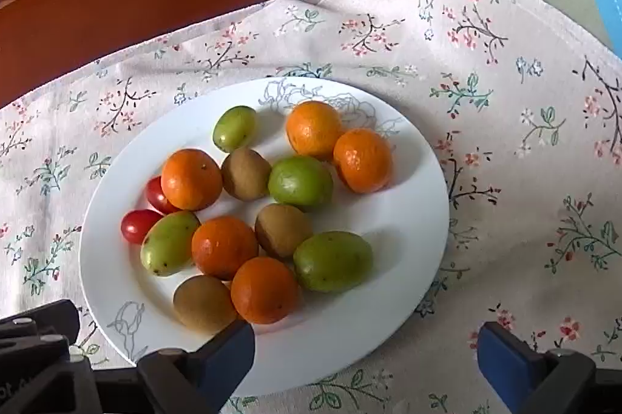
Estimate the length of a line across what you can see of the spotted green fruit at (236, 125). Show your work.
Actual size ≈ 3.0 cm
Opposite edges: (223, 151), (246, 106)
Size in the image = √((246 - 223)² + (151 - 106)²) = 51 px
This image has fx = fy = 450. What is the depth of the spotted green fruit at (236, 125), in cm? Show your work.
Depth = focal length × actual size / size in the image = 450 × 3.0 / 51 = 26.5 cm
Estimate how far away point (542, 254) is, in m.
0.219
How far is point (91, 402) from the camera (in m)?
0.065
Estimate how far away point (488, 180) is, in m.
0.252
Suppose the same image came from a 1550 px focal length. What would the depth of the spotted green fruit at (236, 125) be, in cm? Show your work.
Depth = focal length × actual size / size in the image = 1550 × 3.0 / 51 = 91.2 cm
